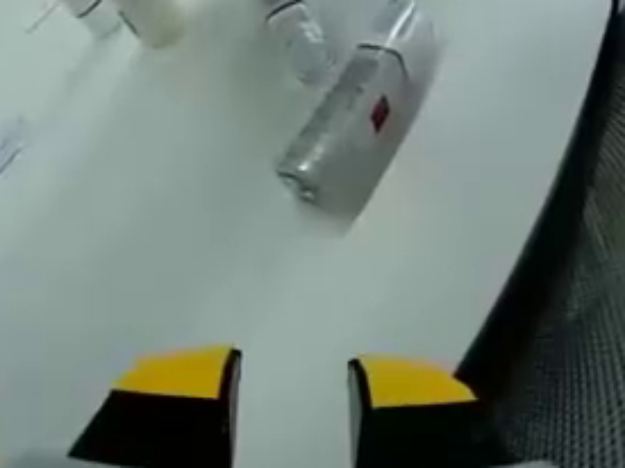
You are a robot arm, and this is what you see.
please estimate depth for the point at (x=262, y=301)
Tell me briefly. -> 21.8 cm or so.
depth check: the point at (x=205, y=196) beyond the point at (x=548, y=441)? -> yes
Guess how far the point at (x=89, y=80) is from the lens. Tell me briefly. -> Around 35.6 cm.
Work out which of the point at (x=42, y=269) and the point at (x=451, y=239) is closer to the camera. Tell me briefly. -> the point at (x=451, y=239)
Tell me the distance from the viewpoint to the point at (x=10, y=278). Tell me briefly. -> Estimated at 27.7 cm.
